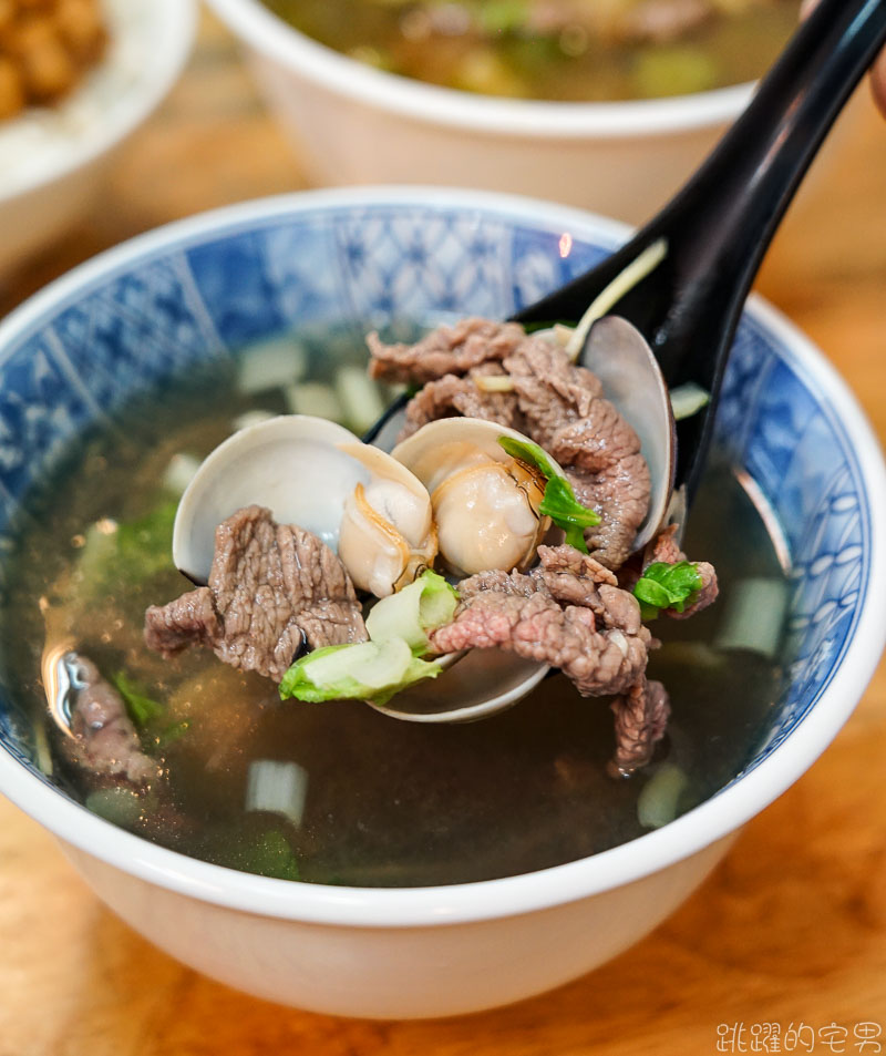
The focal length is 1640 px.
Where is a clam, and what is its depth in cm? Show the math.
Position in the image: (312, 499)
Endpoints: (193, 479), (430, 519)
Span in the image = sqrt((430 - 193)**2 + (519 - 479)**2) = 240 px
Real span ~ 3.7 cm
Depth = focal length * real span / span in the image = 1640 * 3.7 / 240 = 25.3 cm
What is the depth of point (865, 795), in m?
0.28
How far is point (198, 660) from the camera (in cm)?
26.1
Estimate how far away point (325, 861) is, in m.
0.24
